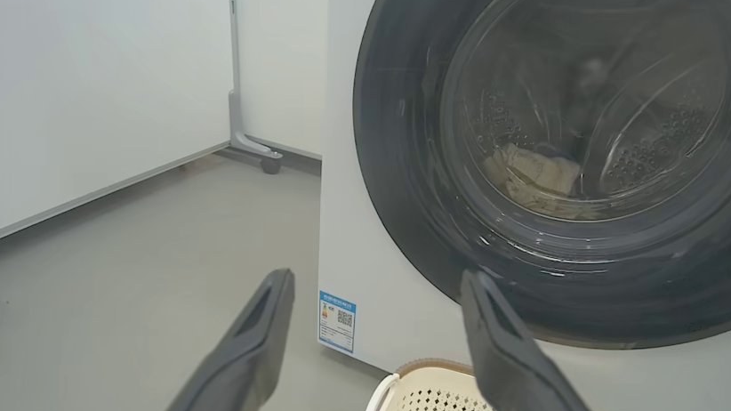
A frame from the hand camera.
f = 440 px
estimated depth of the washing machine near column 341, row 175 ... 0.579 meters
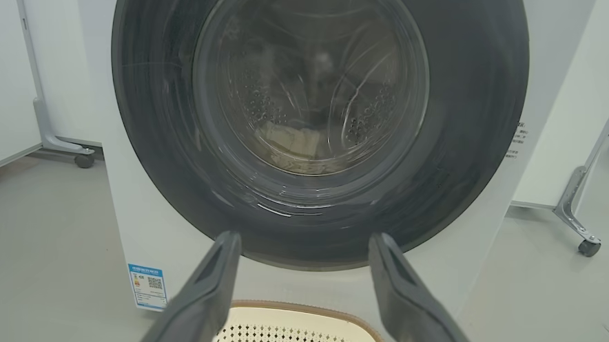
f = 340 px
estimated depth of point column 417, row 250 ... 0.498 meters
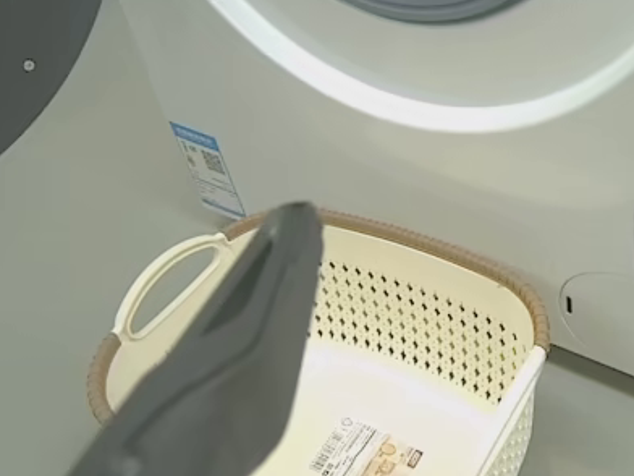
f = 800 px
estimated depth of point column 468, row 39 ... 0.518 meters
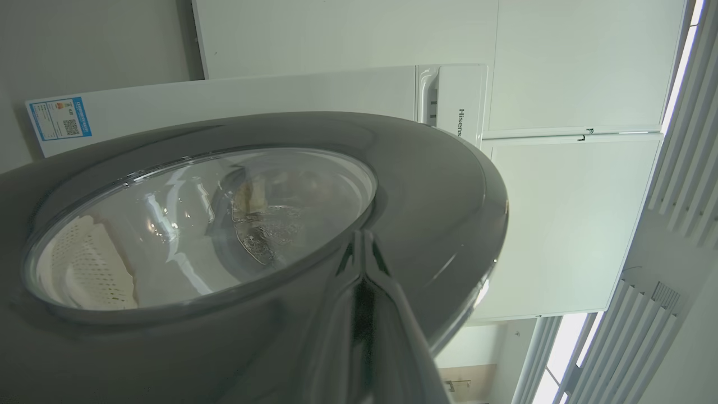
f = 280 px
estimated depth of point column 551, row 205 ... 0.996 meters
